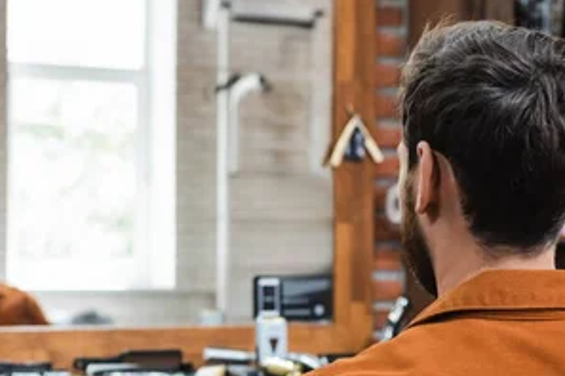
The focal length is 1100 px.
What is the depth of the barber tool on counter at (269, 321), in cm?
273.4
